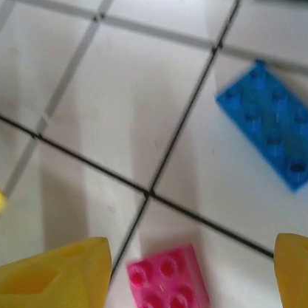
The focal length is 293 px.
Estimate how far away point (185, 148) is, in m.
0.174
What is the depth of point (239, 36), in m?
0.182
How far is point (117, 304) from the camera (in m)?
0.163
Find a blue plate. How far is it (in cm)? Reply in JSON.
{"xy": [281, 133], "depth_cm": 14.1}
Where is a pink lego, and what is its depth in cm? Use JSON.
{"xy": [168, 286], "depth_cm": 14.0}
